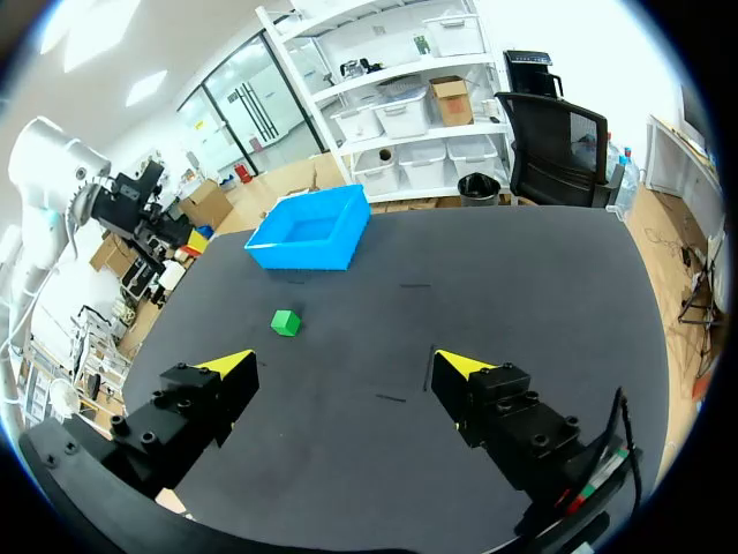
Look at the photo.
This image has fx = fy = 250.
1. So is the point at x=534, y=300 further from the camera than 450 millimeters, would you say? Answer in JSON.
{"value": false}
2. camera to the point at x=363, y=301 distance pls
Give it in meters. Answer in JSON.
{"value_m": 0.359}
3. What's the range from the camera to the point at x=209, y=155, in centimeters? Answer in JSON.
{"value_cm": 386.5}
